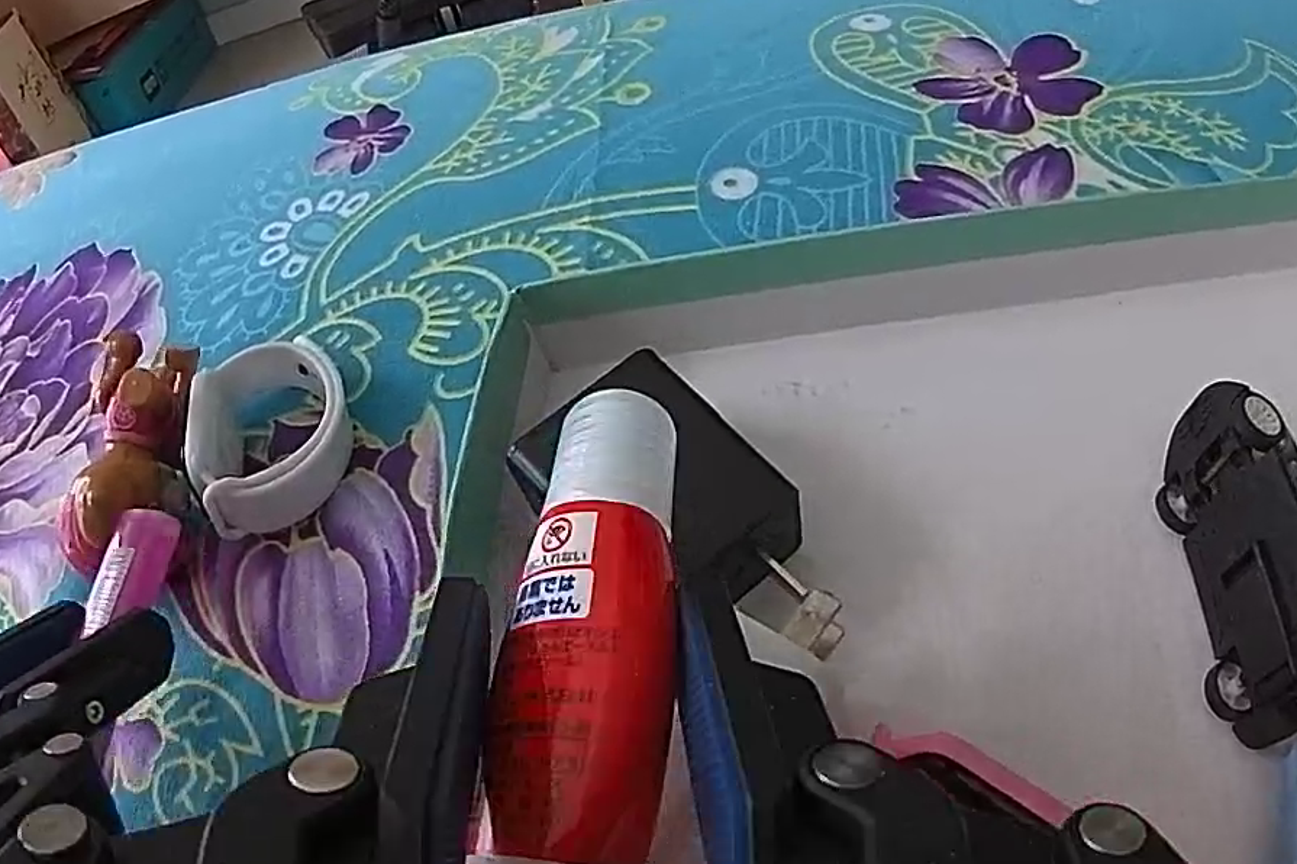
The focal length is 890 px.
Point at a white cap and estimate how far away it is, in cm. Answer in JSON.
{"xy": [618, 447], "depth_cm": 13.3}
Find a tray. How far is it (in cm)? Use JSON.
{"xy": [973, 393], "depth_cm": 20.0}
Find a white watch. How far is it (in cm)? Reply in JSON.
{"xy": [287, 492], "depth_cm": 22.7}
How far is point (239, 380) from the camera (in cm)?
25.6
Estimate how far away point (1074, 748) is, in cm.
14.0
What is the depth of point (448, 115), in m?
0.338
